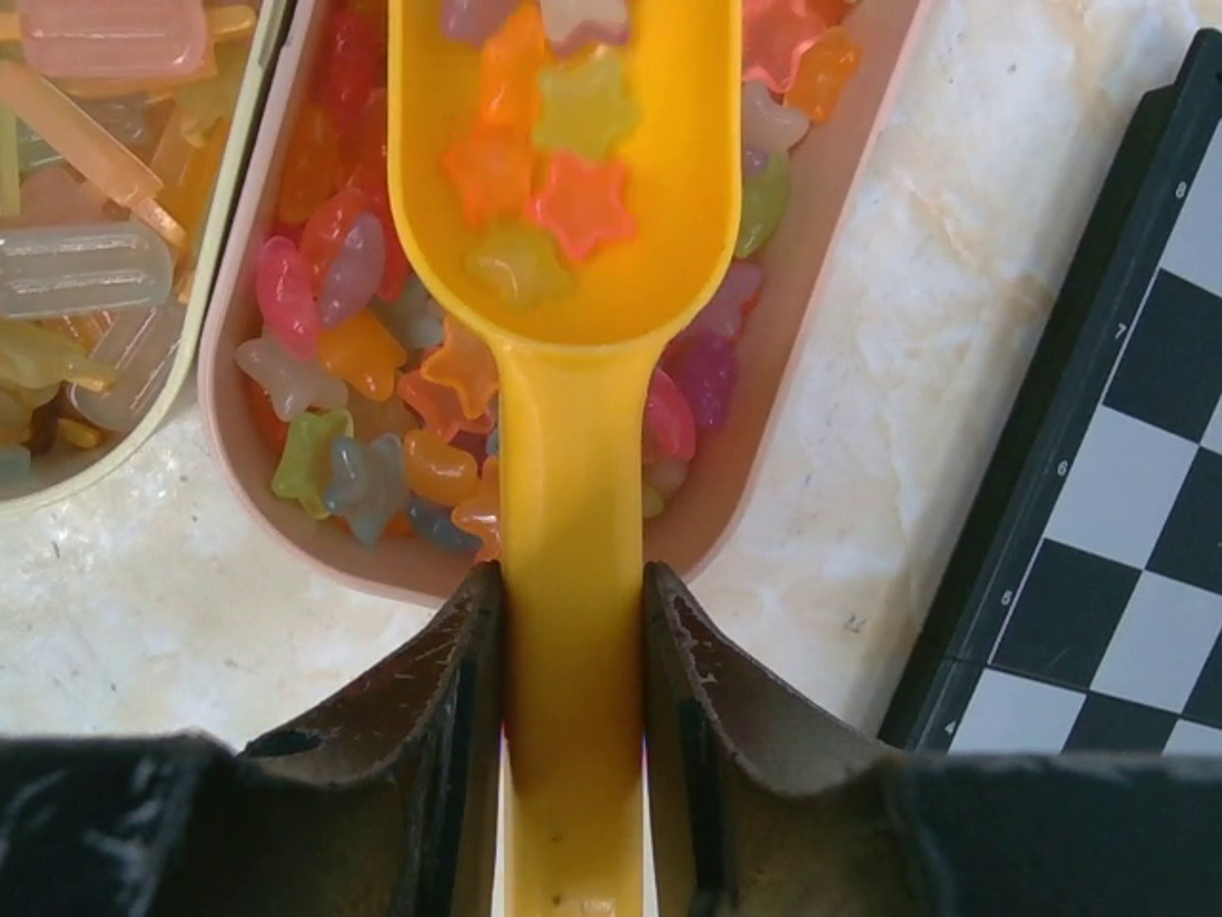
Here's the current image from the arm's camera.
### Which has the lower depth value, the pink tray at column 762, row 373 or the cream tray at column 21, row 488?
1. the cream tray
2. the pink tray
1

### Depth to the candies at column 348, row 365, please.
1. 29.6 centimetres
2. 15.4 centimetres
2

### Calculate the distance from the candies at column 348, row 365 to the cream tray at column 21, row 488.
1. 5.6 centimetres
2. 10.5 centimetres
1

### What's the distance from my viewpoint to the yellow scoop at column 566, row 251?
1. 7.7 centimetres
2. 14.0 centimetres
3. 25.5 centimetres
2

